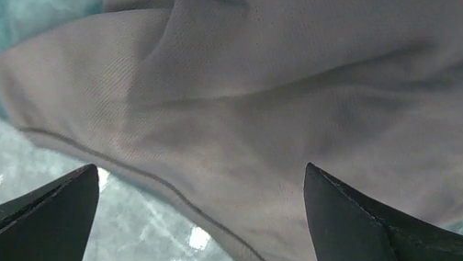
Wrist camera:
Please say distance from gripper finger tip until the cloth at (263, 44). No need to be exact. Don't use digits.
Six centimetres

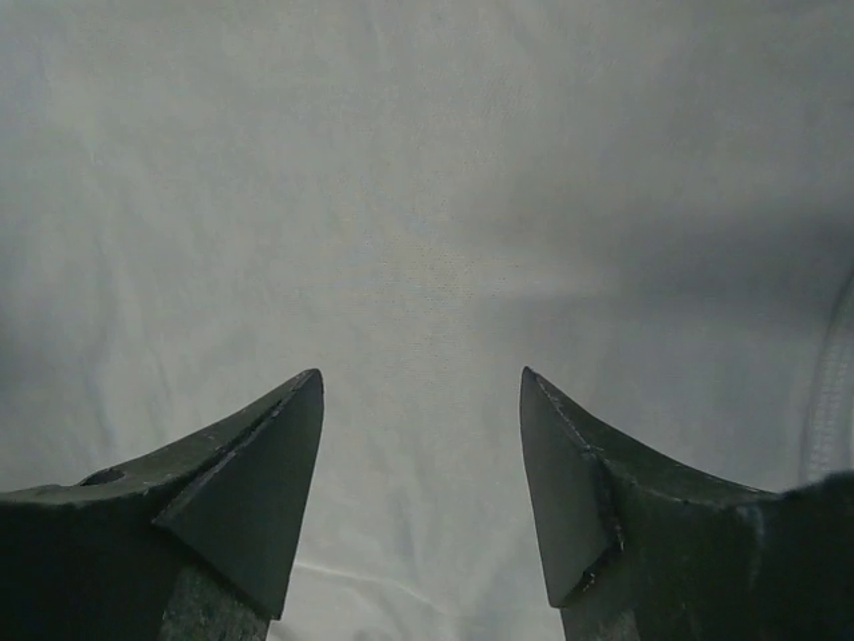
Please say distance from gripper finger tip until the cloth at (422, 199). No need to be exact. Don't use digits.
Nine centimetres

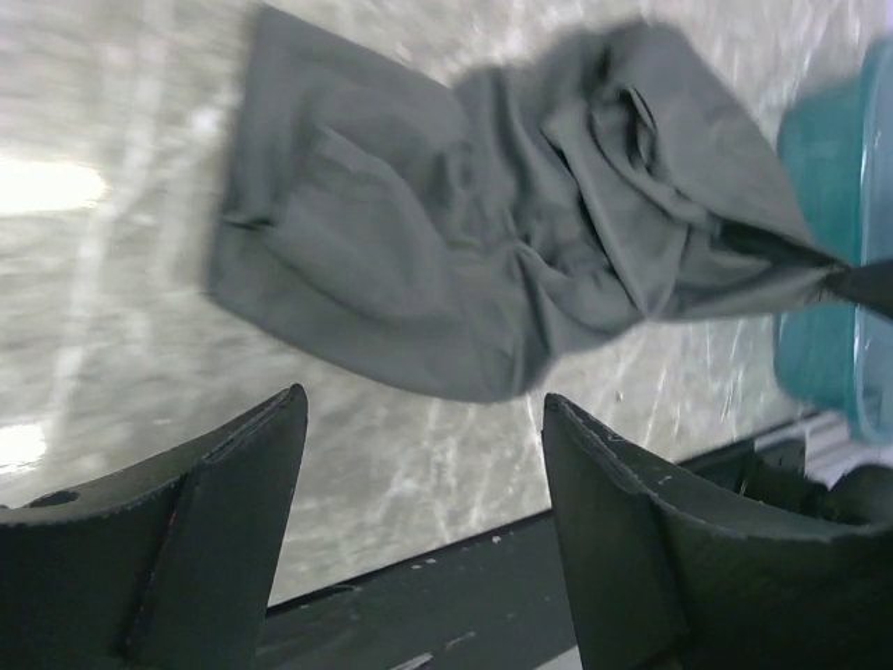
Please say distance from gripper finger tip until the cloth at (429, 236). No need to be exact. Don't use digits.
Nineteen centimetres

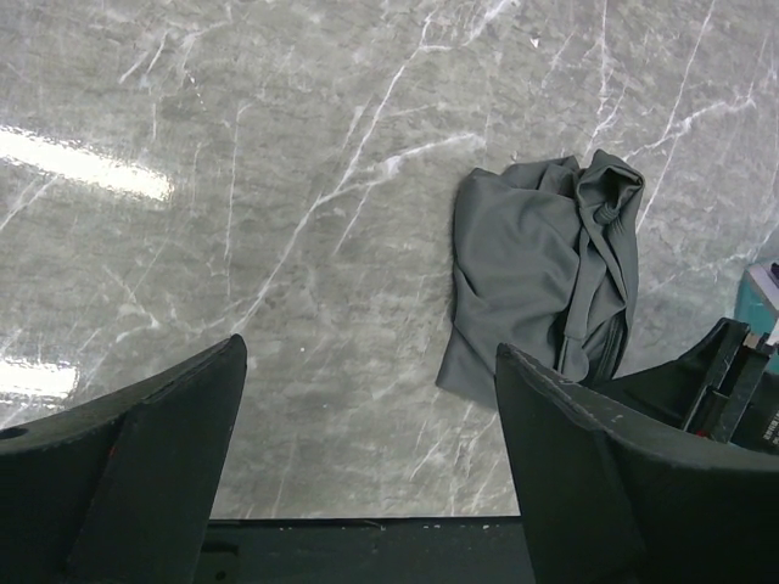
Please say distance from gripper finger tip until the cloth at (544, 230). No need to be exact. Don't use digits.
Twenty-seven centimetres

